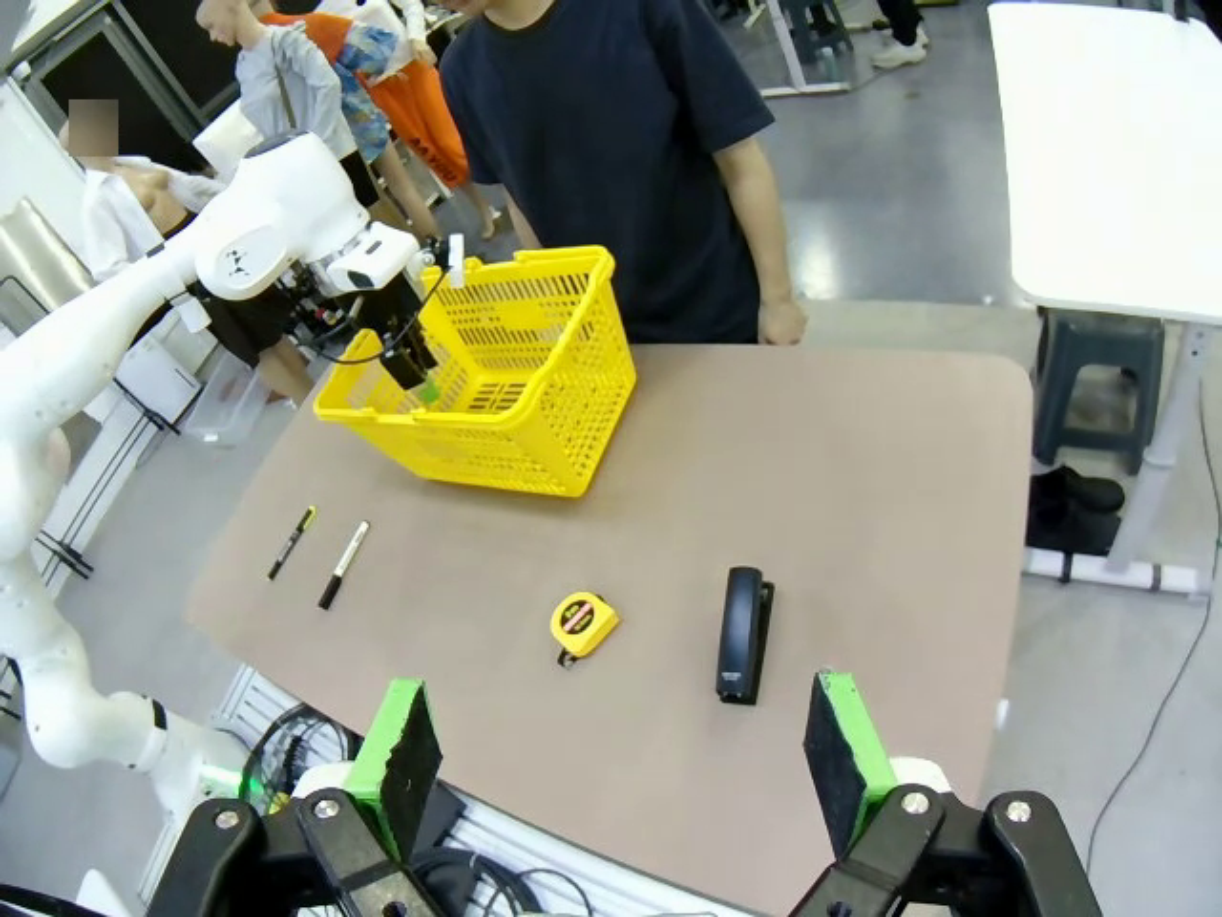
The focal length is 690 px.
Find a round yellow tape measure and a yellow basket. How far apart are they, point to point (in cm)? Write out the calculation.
Round yellow tape measure: at (583, 619), depth ≈ 67.8 cm
Yellow basket: at (520, 415), depth ≈ 63.9 cm
Offset in the image plane ≈ 20.7 cm
Depth offset = 67.8 − 63.9 = 3.9 cm
Total distance = √(offset in the image plane² + depth offset²) = √(20.7² + 3.9²) = 21.1 cm
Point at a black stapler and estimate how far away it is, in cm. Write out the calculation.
Location: (749, 597)
Opposite edges: (735, 701), (753, 569)
Apparent size = √((753 − 735)² + (701 − 569)²) = 133 px
Physical size ≈ 11.6 cm
Distance from the camera = focal length × physical size / apparent size = 690 × 11.6 / 133 = 60.2 cm
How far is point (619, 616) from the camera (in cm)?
68.8
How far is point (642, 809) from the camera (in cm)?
56.2
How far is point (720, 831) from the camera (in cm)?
52.4
